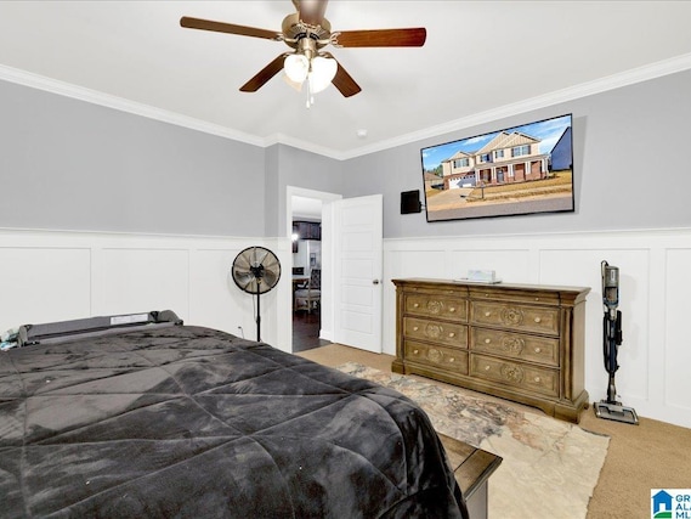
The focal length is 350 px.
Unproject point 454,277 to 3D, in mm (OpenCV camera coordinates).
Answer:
(1176, 197, 3848)

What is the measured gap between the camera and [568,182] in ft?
10.1

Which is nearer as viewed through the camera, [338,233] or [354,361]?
[354,361]

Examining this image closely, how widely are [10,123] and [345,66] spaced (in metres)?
2.61

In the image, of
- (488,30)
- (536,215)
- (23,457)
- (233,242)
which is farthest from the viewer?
(233,242)

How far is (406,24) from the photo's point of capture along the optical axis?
2.23 meters

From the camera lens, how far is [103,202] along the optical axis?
10.3 ft

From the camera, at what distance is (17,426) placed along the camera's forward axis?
87cm

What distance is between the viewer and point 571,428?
8.26 feet

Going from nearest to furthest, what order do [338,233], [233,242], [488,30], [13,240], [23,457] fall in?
1. [23,457]
2. [488,30]
3. [13,240]
4. [233,242]
5. [338,233]

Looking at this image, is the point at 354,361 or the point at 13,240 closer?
the point at 13,240

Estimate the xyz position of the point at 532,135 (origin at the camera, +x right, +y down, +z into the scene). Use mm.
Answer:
(1691, -1123, 3242)

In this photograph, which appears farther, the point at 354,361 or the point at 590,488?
the point at 354,361

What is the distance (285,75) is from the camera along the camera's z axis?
2.00 meters

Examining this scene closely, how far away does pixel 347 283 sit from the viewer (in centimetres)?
476

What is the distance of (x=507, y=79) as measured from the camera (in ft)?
9.56

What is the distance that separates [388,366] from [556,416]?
65.7 inches

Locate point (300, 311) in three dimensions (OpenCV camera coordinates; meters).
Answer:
(-1.03, 1.18, 7.99)

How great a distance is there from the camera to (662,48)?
2.47 m

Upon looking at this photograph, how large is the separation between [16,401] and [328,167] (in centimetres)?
416

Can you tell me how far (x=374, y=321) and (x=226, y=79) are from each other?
120 inches

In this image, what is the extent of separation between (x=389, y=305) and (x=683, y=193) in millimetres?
2830

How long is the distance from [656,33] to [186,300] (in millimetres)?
4309
